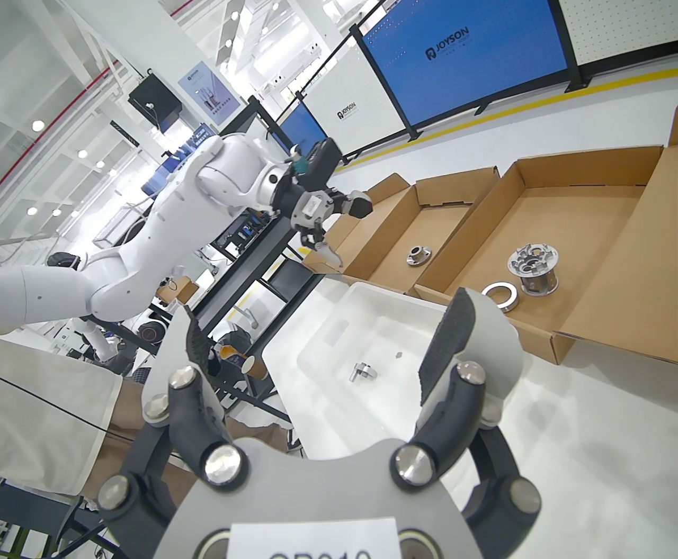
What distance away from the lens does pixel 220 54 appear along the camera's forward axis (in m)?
3.642

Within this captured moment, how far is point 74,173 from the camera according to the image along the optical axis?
3.872 m

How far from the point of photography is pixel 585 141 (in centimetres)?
105.9

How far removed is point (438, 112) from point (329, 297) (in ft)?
7.211

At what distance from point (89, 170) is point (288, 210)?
18.348ft

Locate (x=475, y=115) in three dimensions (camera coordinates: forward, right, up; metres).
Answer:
(1.951, 1.118, 1.287)

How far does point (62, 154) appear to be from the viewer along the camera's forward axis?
3.561m

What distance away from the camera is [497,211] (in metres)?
0.467

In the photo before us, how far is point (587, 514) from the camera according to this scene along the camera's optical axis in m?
0.197

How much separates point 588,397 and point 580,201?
1.018ft

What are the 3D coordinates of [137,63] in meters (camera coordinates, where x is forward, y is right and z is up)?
(2.514, -2.158, 2.322)

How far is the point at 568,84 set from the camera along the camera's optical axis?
140.8 centimetres

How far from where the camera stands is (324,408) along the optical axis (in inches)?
18.70

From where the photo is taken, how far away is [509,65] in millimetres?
1500

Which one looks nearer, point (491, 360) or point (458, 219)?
point (491, 360)

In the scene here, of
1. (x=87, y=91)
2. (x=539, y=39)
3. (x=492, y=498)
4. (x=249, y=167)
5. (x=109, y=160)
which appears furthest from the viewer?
(x=109, y=160)

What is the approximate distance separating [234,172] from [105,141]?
5364 mm

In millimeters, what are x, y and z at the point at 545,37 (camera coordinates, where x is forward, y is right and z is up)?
(1258, 1173, 1341)

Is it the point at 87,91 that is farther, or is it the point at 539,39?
the point at 87,91

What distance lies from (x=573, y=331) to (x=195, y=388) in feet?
1.065

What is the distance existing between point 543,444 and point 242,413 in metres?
1.979

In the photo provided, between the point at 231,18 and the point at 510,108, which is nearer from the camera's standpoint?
the point at 510,108

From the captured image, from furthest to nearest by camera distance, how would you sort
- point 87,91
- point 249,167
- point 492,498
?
point 87,91
point 249,167
point 492,498
